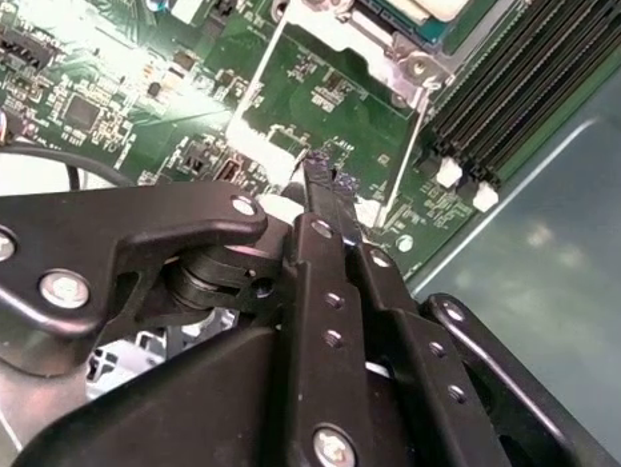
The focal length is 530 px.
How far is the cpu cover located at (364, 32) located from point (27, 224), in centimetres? 14 centimetres
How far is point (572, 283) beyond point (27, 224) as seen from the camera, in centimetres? 11 centimetres
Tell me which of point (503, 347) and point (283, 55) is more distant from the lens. point (283, 55)
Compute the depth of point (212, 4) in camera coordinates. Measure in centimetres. 17 centimetres
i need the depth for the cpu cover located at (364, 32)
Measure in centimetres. 19 centimetres
